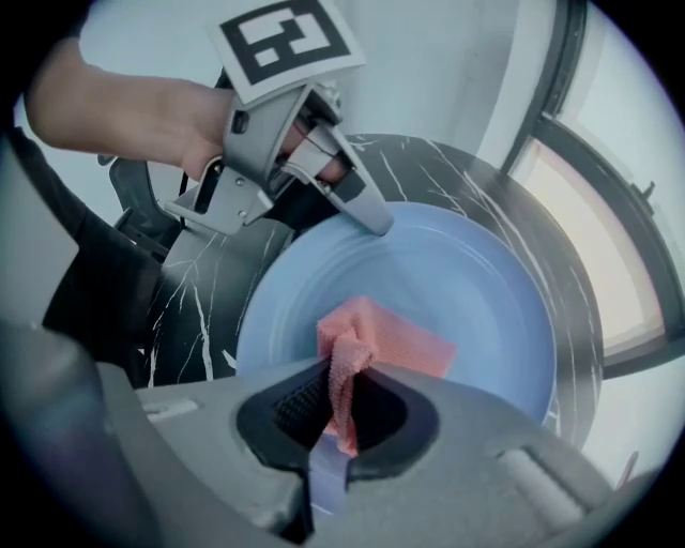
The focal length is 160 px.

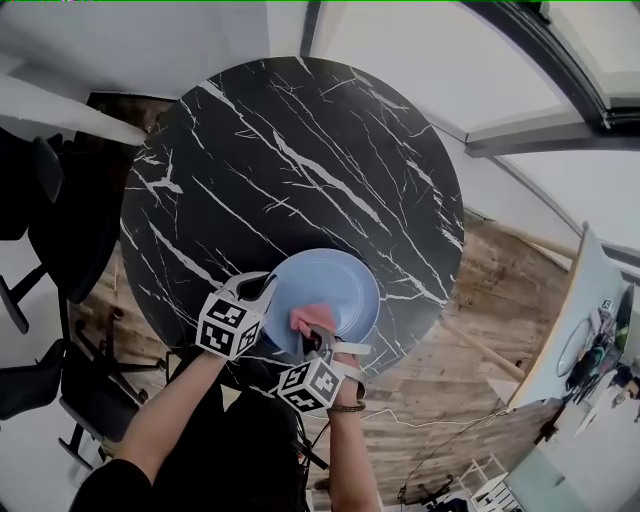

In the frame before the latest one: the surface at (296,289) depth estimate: 5 inches
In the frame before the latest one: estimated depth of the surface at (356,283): 5 inches
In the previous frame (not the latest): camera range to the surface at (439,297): 5 inches
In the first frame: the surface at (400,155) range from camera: 11 inches
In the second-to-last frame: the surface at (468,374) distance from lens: 4 inches
